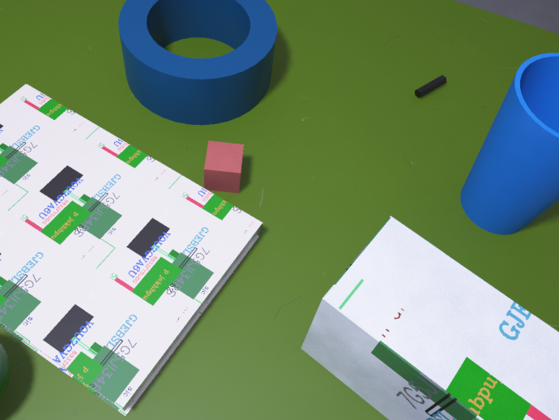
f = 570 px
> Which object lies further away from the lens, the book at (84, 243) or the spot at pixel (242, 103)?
The spot at pixel (242, 103).
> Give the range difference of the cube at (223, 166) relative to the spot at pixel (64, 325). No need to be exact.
61 millimetres.
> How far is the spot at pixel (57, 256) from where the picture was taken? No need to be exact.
341 millimetres.
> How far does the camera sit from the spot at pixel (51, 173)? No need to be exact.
371 millimetres.
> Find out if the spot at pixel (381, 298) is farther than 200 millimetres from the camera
Yes.
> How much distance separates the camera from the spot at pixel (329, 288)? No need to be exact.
369 millimetres.
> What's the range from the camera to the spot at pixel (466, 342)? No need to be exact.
277 millimetres.
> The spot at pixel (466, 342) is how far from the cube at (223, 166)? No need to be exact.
188 millimetres.
